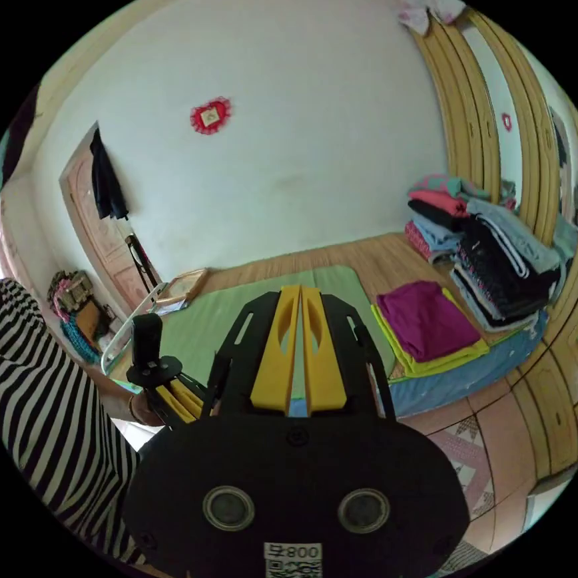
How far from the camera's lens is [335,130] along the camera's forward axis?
3.437 feet

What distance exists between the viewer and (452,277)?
848 millimetres

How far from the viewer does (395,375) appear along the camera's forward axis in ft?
1.91

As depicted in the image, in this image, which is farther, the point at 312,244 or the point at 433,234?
the point at 312,244

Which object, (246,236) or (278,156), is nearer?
(278,156)

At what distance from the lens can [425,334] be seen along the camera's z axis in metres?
0.61

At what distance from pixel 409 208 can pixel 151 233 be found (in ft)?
7.88

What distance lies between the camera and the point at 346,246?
1461 mm

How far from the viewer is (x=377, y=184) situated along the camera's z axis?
124.1 cm

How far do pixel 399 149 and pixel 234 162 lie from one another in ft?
4.21

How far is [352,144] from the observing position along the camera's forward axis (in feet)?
3.58

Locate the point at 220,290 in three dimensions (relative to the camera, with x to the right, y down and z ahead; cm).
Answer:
(-54.1, 1.1, 143.0)

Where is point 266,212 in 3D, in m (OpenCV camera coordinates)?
(-0.184, -0.618, 1.434)

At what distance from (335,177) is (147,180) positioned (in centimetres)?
165.9

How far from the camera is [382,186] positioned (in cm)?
124.6

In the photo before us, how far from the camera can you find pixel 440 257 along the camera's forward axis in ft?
3.09

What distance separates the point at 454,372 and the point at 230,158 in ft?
6.11

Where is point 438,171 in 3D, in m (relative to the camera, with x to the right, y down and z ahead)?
(1.248, -1.012, 1.083)

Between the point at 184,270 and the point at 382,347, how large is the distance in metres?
1.84

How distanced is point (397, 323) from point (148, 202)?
214.5 cm

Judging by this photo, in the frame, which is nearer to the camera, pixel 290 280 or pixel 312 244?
pixel 290 280
